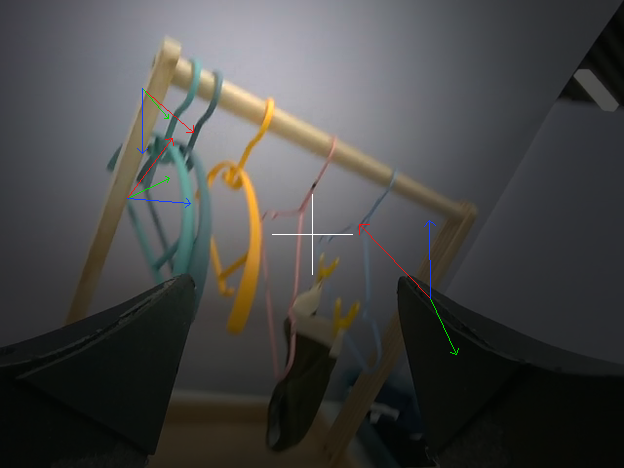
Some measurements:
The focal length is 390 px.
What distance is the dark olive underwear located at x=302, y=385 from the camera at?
Around 21.4 inches.
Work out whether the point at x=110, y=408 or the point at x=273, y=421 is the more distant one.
The point at x=273, y=421.
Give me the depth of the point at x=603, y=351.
Around 29.1 inches.
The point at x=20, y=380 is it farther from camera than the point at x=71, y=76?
No.
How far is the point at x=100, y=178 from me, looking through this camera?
Around 23.9 inches.
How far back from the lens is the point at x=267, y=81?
Around 25.9 inches.
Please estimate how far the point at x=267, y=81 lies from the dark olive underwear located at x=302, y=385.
Around 19.5 inches.
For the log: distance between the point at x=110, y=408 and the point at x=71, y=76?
Around 23.8 inches.
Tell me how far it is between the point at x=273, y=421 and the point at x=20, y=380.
Around 21.2 inches.
